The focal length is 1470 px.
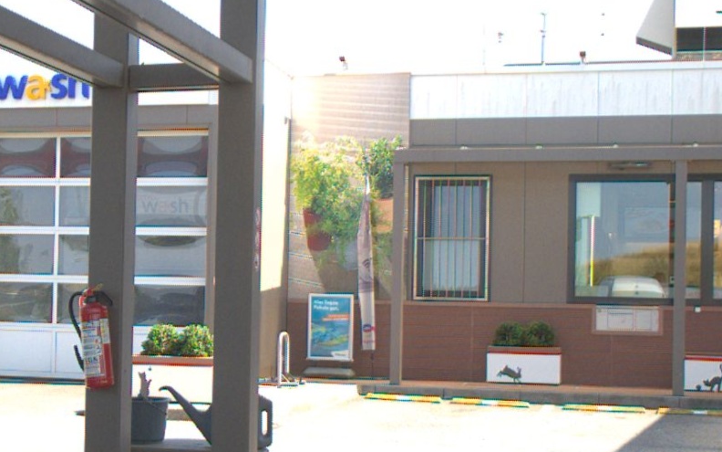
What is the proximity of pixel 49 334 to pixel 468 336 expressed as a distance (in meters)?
6.14

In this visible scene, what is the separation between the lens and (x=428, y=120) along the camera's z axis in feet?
72.4

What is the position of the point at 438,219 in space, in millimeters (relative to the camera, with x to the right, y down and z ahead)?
(1130, -82, 21932)

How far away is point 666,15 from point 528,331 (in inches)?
232

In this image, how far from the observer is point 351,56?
22.2m

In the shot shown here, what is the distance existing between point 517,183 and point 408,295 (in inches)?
86.0

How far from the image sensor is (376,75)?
875 inches

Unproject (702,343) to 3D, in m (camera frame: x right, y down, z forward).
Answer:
(4.71, 1.57, 21.15)

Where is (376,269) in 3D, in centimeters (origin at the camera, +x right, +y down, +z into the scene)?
(22, 61, 2193)

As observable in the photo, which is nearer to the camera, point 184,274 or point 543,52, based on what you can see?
point 543,52

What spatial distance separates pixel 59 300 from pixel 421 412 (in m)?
6.43

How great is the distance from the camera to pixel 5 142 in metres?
24.0

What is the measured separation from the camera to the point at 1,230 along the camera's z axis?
70.7 feet

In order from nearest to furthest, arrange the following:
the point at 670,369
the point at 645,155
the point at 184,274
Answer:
the point at 645,155
the point at 670,369
the point at 184,274

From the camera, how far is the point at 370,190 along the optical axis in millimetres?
21893

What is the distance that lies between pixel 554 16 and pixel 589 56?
1.40m

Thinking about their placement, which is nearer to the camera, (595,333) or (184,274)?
(595,333)

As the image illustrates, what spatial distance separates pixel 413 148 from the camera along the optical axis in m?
20.5

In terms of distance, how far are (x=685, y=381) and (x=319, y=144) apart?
20.2 ft

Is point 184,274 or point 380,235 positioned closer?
point 380,235

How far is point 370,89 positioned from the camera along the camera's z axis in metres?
22.2

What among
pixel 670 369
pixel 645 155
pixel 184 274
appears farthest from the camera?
pixel 184 274

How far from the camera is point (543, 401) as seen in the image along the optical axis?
19570mm
